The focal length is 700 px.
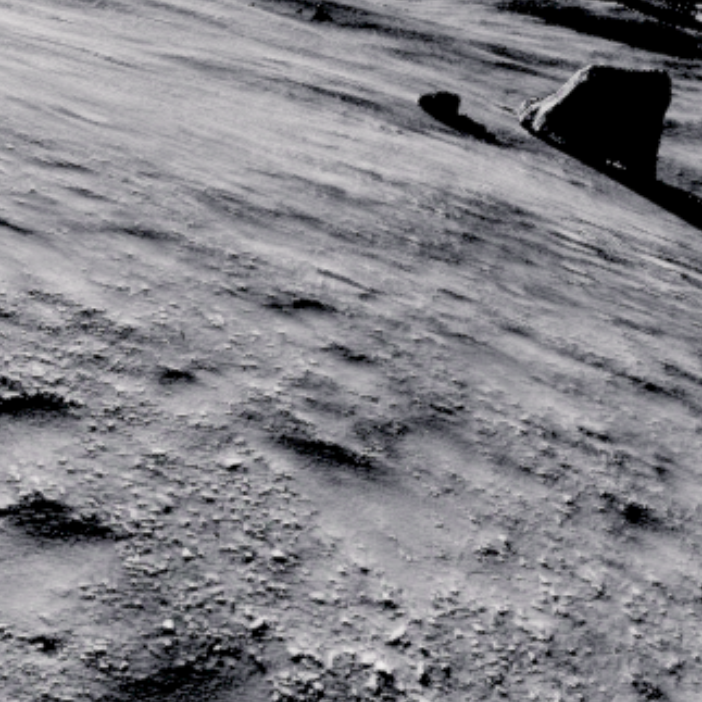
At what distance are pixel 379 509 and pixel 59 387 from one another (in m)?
2.62

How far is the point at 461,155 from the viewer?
27.4 meters

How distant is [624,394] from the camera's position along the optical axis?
34.3 feet

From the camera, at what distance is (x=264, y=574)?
4581 mm

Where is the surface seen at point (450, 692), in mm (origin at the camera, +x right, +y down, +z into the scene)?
(571, 1977, 4555)

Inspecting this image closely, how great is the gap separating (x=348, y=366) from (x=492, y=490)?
6.25 ft

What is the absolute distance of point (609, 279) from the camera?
17.1m

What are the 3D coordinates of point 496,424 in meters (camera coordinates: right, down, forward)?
(1.56, 0.75, 7.94)

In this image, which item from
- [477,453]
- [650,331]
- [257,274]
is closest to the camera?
[477,453]

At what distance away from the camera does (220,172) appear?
42.1 ft

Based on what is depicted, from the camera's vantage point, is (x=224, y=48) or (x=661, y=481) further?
(x=224, y=48)

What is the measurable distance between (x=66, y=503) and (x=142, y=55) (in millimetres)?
26225

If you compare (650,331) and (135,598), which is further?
(650,331)

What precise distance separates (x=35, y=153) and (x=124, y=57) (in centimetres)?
1706

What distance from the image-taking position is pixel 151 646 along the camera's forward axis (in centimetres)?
381

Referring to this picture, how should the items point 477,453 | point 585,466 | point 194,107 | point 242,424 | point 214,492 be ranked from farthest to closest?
point 194,107 → point 585,466 → point 477,453 → point 242,424 → point 214,492

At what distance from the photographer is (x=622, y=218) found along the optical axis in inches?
1108

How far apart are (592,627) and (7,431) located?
176 inches

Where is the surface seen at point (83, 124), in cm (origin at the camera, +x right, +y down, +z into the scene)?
(-494, -417, 1203)

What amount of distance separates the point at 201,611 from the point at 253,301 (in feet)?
14.2

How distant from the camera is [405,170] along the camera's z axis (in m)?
20.3

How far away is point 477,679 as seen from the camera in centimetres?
475

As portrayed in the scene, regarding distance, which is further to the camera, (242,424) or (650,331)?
(650,331)
